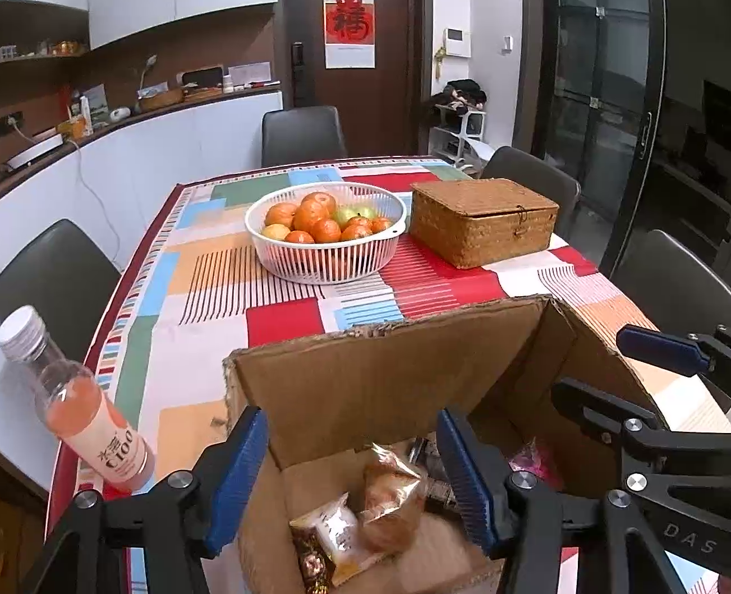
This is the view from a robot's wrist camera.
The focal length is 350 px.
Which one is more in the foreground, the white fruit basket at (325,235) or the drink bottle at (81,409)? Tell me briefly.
The drink bottle, by the look of it.
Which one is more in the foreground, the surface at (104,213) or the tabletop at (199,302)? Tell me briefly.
The tabletop at (199,302), by the look of it.
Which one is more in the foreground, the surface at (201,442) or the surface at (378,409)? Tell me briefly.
The surface at (378,409), by the look of it.
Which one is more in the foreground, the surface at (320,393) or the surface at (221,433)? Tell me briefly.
The surface at (320,393), by the look of it.
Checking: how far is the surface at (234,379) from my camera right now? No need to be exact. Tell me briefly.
Roughly 18 cm.
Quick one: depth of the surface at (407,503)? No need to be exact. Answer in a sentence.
I'd say 20 cm.
